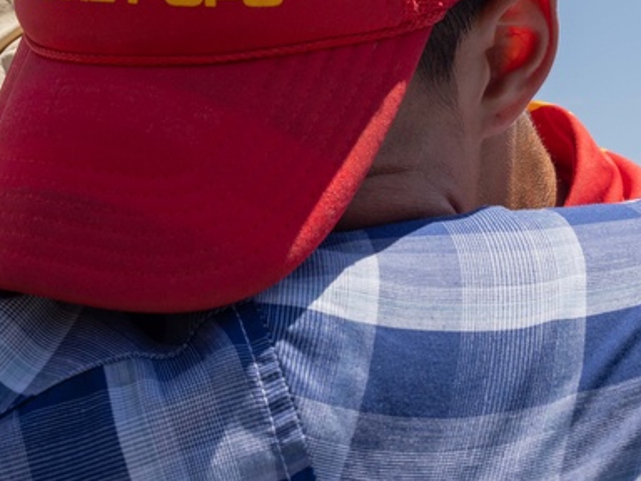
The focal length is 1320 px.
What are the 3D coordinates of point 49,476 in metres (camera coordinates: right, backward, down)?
(-0.22, -1.09, 0.19)

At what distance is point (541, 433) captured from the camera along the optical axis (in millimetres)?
1160

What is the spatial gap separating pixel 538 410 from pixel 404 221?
0.93ft

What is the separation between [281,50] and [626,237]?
38 cm

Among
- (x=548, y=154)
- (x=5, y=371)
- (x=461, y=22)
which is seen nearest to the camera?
(x=5, y=371)

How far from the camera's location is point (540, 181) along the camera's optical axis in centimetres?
179

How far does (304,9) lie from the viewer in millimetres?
1296

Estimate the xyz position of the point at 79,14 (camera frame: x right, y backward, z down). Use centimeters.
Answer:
(-25, -135, -23)

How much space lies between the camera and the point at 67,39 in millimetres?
1359

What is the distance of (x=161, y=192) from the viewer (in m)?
1.23

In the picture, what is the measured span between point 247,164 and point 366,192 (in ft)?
0.57

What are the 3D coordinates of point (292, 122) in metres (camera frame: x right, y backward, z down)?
(-0.03, -1.29, -0.12)

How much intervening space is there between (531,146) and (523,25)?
30 cm

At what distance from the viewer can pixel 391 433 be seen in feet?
3.71

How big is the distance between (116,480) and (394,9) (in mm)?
544

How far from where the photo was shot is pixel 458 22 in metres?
1.42

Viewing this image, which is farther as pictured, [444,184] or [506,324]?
[444,184]

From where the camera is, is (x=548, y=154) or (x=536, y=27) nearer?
(x=536, y=27)

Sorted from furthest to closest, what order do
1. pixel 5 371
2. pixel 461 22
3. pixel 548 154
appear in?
pixel 548 154
pixel 461 22
pixel 5 371

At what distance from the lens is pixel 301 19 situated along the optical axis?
1.30 meters

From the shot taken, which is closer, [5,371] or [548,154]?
[5,371]

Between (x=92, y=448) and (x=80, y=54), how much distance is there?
17.7 inches

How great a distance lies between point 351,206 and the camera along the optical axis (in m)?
1.38
